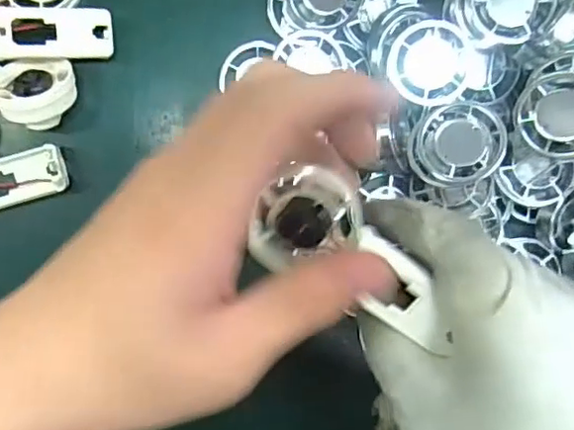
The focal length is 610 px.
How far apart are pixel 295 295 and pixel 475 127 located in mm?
152

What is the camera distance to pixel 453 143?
294mm

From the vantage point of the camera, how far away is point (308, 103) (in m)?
0.171

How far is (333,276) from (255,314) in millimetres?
25

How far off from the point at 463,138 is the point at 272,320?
15.7 centimetres

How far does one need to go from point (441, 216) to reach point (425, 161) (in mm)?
96

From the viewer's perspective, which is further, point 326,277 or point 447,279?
point 447,279

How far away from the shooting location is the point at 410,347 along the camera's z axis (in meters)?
0.220

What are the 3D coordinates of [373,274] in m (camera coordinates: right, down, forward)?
(0.025, 0.017, 0.181)

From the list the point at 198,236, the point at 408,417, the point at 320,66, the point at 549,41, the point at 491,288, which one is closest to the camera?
the point at 198,236

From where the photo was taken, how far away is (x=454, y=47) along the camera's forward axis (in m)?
0.293

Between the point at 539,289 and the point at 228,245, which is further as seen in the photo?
the point at 539,289

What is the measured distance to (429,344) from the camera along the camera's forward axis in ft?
0.712

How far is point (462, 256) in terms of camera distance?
202 mm

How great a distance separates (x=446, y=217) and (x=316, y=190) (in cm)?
4.4

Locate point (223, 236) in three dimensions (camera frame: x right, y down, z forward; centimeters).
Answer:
(-1.8, 0.6, 17.0)

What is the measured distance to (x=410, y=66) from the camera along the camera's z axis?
28.9 cm

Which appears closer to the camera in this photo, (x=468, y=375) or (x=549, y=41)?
(x=468, y=375)

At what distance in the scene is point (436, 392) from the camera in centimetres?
21.2

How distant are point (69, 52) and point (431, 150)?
7.15 inches

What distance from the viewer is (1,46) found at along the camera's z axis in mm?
275

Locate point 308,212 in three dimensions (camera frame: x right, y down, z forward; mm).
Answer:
(7, -1, 209)

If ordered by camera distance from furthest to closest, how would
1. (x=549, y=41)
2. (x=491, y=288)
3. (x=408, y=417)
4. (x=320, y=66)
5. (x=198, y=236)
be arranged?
(x=320, y=66) → (x=549, y=41) → (x=408, y=417) → (x=491, y=288) → (x=198, y=236)
